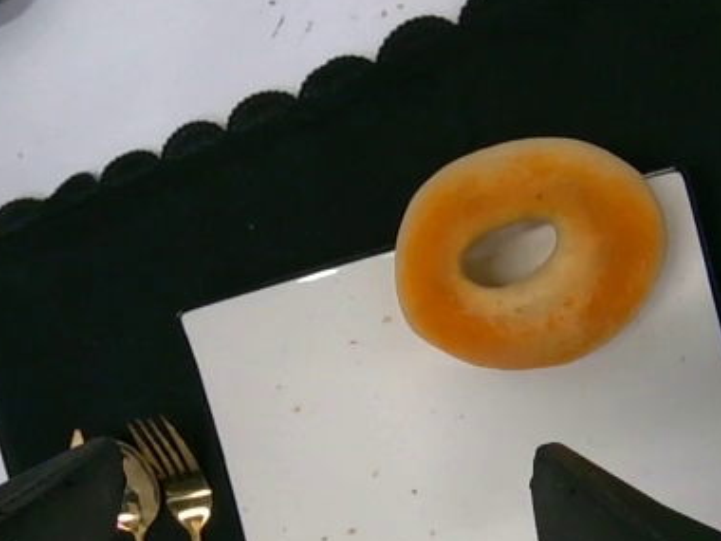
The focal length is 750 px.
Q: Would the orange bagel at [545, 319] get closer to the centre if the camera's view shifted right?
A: yes
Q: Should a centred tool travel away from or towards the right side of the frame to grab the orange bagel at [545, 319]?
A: towards
